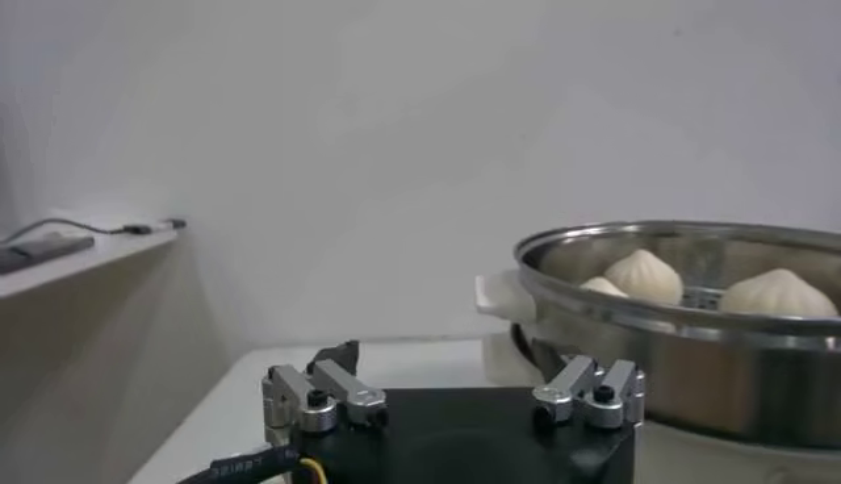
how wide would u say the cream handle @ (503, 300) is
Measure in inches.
About 1.8 in.
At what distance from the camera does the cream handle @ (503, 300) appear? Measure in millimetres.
The cream handle @ (503, 300) sits about 339 mm away.
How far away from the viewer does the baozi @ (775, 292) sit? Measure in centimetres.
The camera is 34.2 cm from the baozi @ (775, 292).
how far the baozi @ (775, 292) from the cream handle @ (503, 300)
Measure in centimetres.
~22.0 cm
